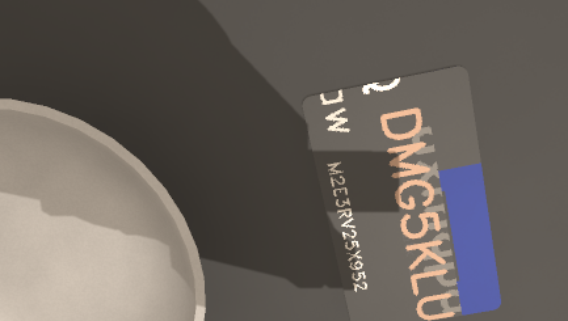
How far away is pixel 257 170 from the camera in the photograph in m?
0.198

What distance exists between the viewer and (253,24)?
18.9cm

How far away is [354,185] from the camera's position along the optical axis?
19.3 cm

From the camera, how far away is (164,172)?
203mm

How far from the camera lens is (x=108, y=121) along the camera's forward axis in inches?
7.96

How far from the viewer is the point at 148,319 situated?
20.8cm

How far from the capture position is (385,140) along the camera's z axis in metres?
0.188

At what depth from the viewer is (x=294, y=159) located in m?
0.195

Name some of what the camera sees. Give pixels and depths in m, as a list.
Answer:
- bowl (19, 270): 0.214 m
- card (405, 198): 0.191 m
